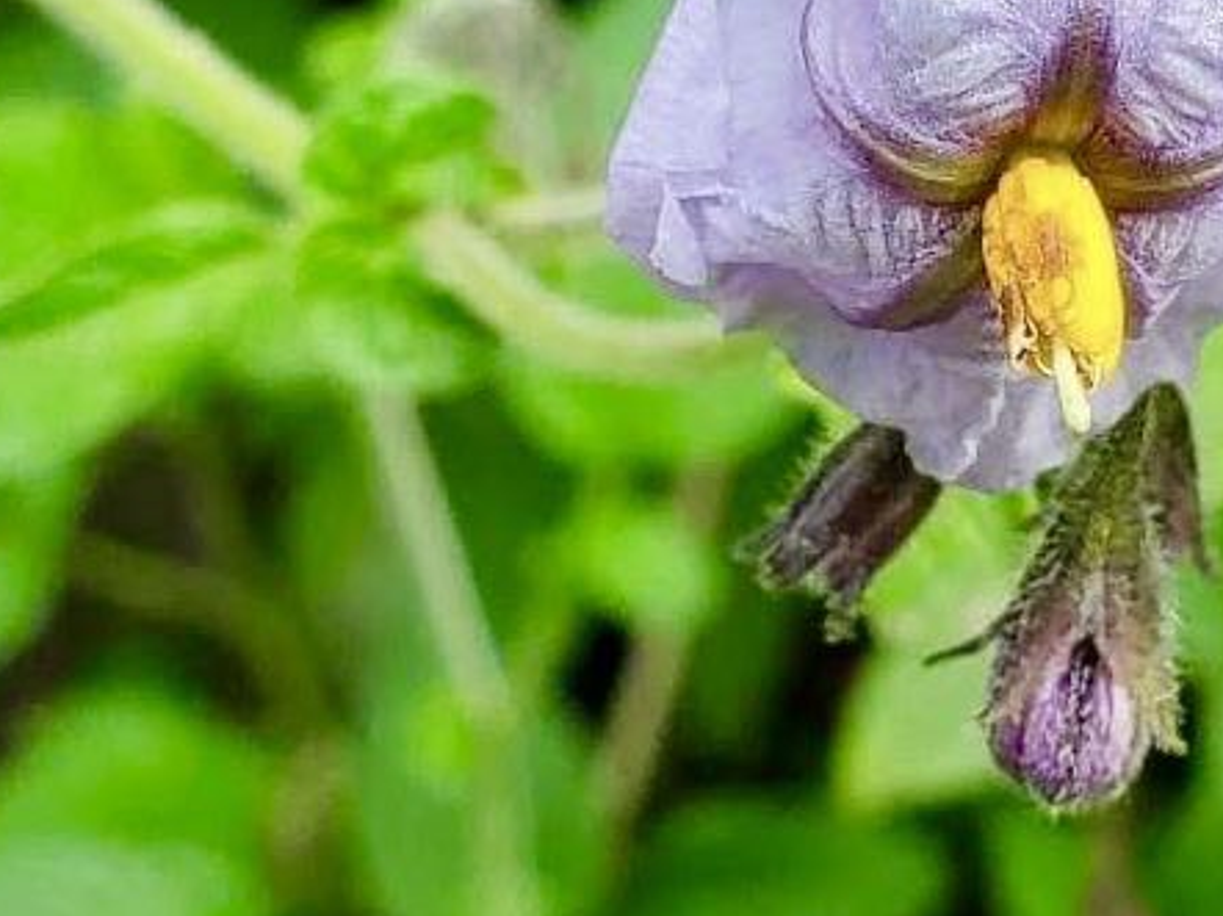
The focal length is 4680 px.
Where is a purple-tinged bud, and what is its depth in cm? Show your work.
Location: (1099, 615)
Edges: (1050, 803), (1160, 388)
Size in the image = √((1160 − 1050)² + (803 − 388)²) = 429 px
Physical size ≈ 1.4 cm
Distance from the camera = focal length × physical size / size in the image = 4680 × 1.4 / 429 = 15.3 cm
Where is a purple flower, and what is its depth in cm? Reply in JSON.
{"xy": [1016, 37], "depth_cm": 13.7}
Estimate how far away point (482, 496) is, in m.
0.262
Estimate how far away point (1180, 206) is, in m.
0.140
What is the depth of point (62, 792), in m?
0.247
